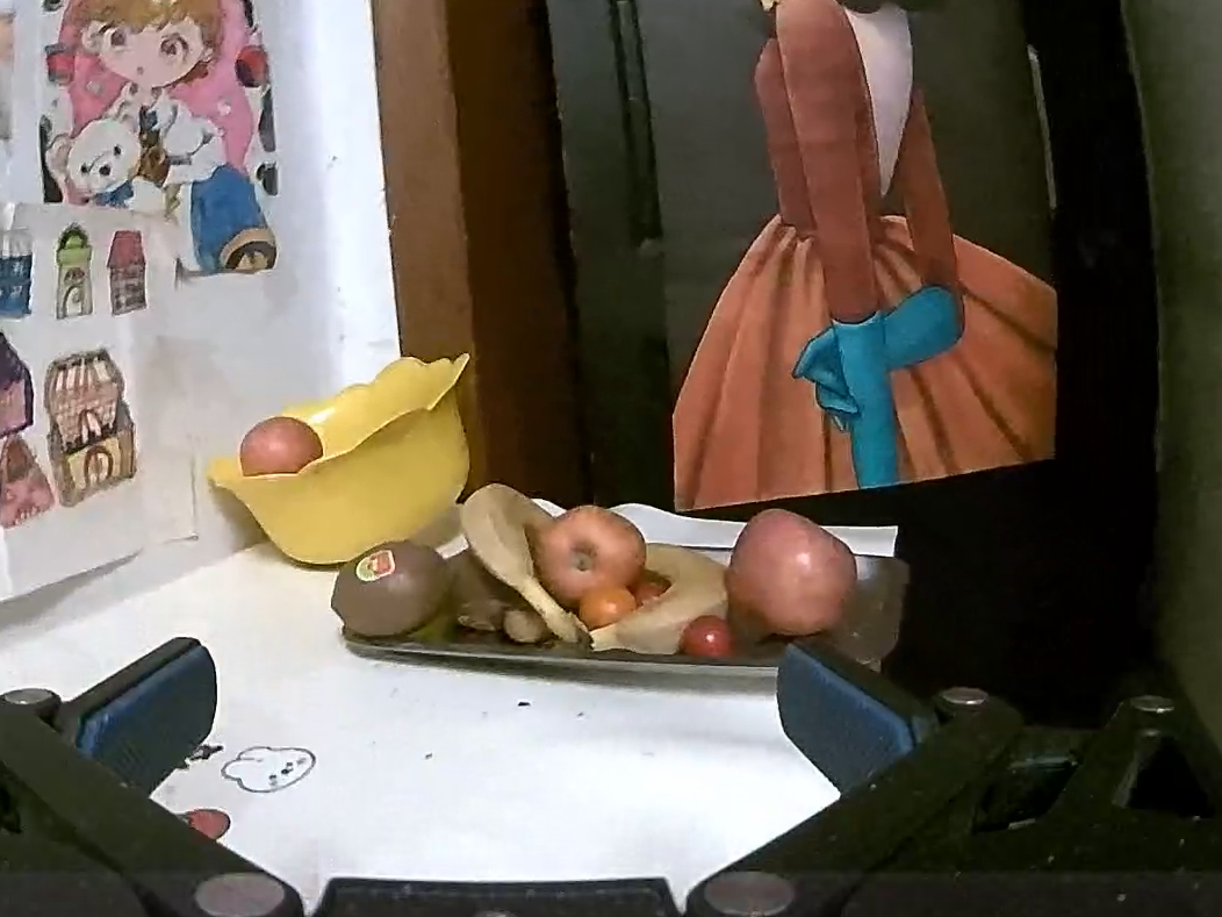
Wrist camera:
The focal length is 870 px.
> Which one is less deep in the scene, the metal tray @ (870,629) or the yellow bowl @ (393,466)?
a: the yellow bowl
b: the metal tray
b: the metal tray
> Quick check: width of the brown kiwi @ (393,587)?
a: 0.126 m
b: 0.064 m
b: 0.064 m
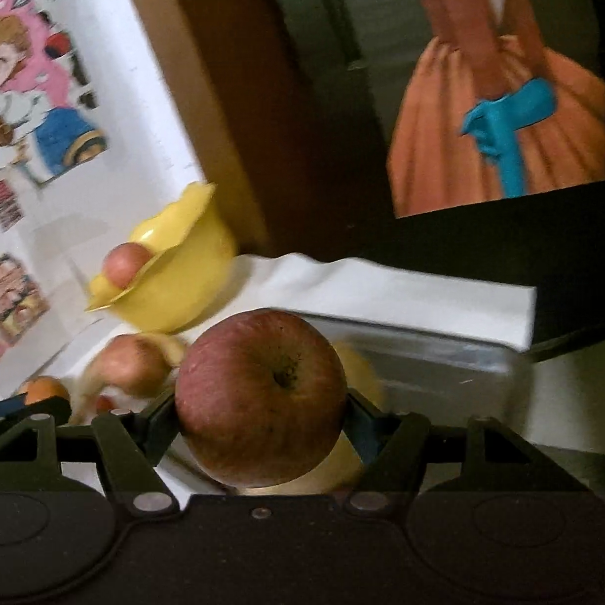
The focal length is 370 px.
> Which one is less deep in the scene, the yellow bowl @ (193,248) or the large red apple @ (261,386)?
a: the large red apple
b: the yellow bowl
a: the large red apple
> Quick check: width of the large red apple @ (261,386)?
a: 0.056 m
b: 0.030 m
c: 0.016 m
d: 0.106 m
a: 0.056 m
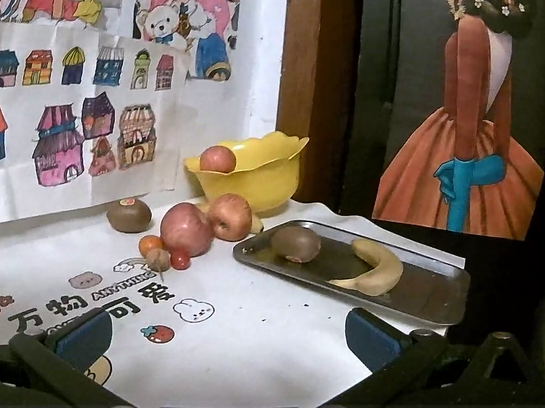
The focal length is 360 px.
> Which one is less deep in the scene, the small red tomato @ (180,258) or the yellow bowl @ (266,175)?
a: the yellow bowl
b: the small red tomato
b: the small red tomato
